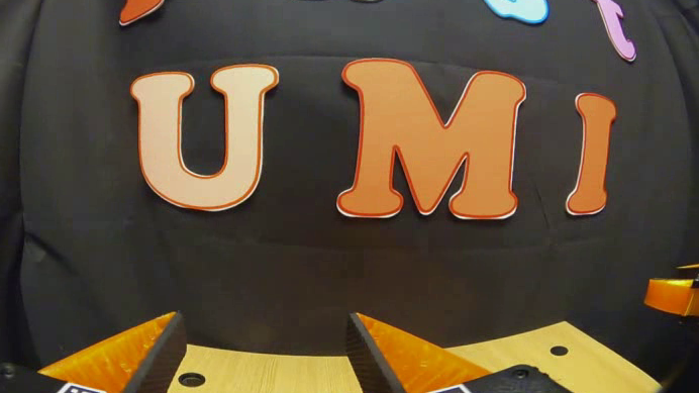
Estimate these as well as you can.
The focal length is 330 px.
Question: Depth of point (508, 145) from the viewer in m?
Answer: 0.558

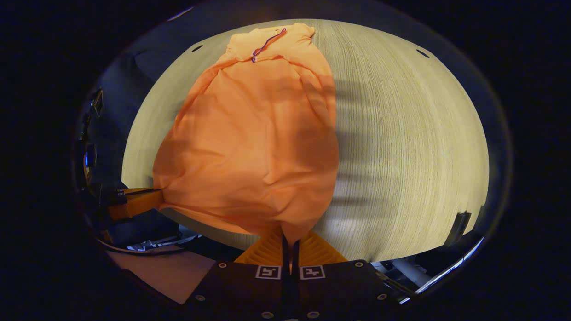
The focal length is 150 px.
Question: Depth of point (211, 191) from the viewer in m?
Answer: 0.171

